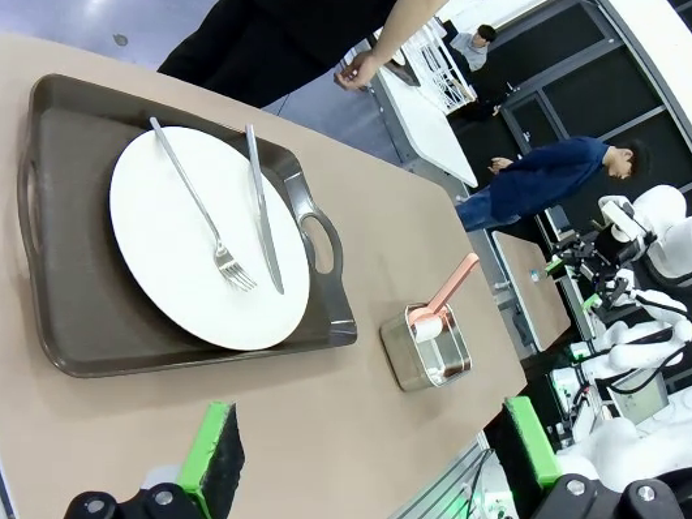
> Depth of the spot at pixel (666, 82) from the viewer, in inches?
around 133 in
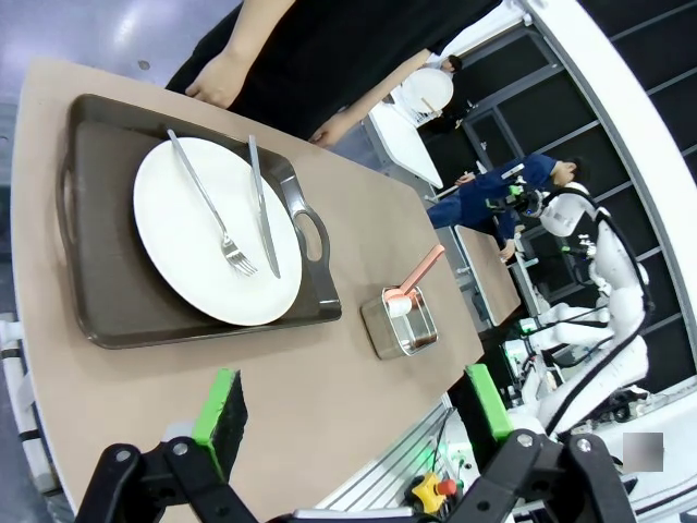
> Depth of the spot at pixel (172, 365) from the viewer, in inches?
around 14 in
